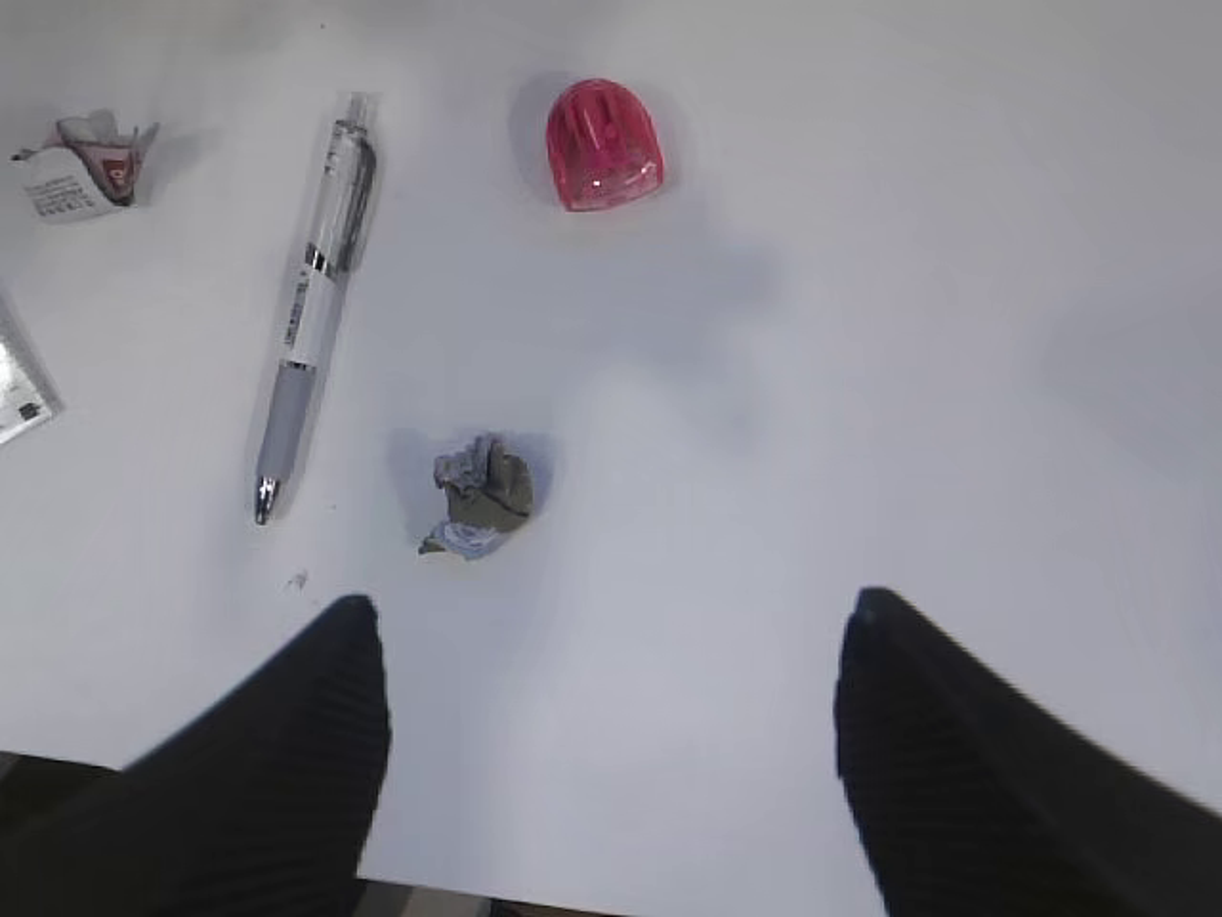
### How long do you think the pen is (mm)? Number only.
150

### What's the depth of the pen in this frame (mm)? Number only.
320

